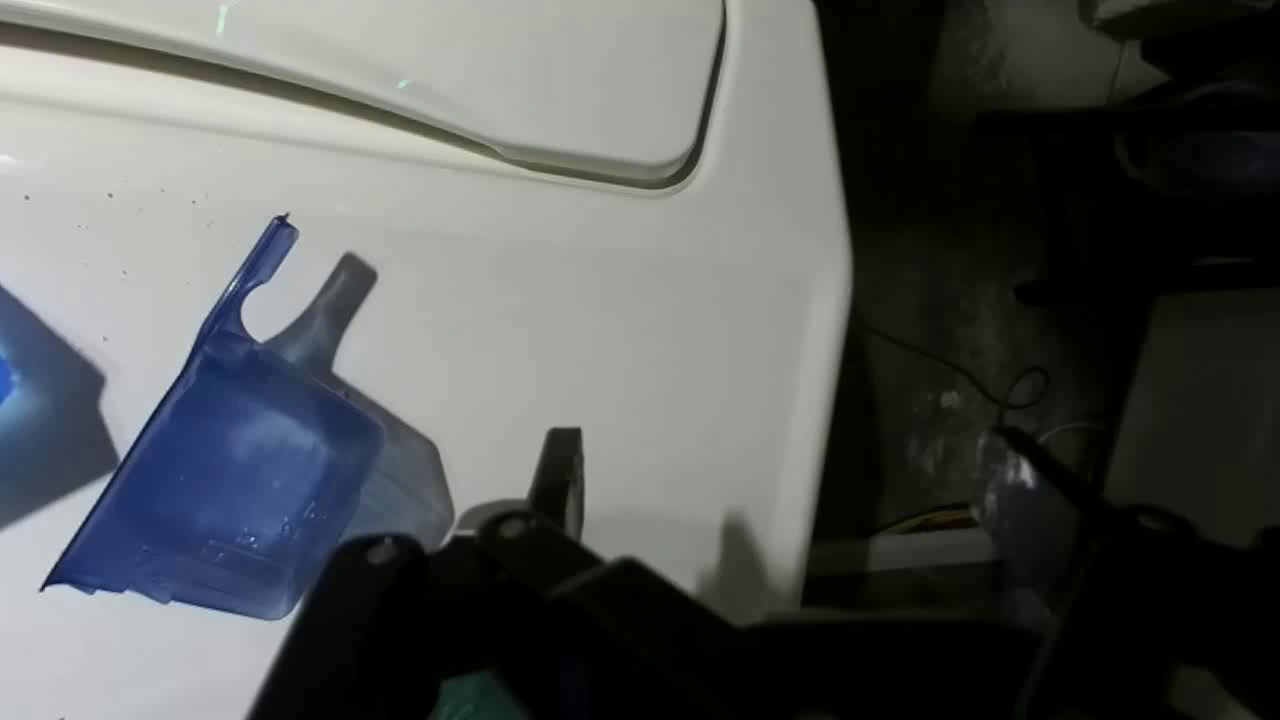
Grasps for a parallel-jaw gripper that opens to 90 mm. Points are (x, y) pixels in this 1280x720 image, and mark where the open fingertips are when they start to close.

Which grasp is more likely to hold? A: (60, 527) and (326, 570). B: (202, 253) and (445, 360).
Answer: A

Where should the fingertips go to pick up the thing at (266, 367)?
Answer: [[115, 417], [383, 506]]

